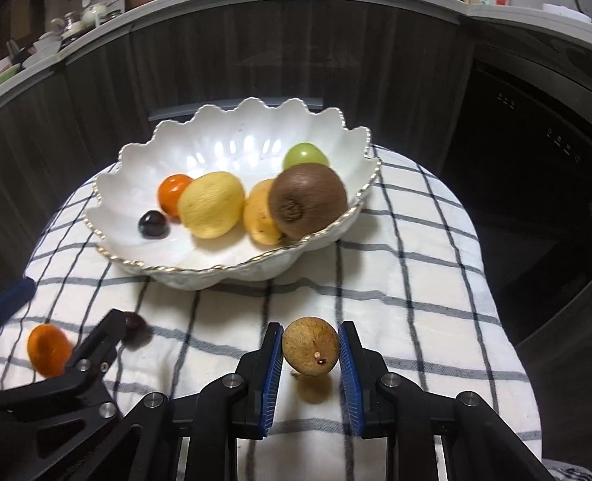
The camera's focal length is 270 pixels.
### Does the scalloped bowl at column 133, row 170 lie beyond 400 millimetres of the camera?
no

### Tell me: the small round brown fruit at column 310, row 345 or the checked cloth at column 414, row 265, which is nearer the camera? Use a full sentence.
Between the small round brown fruit at column 310, row 345 and the checked cloth at column 414, row 265, the one closer to the camera is the small round brown fruit.

### Please determine whether the spot at column 384, row 373 is closer to the camera than the spot at column 205, row 309.
yes

### Under 100 millimetres from the camera, the spot at column 186, row 181?
no

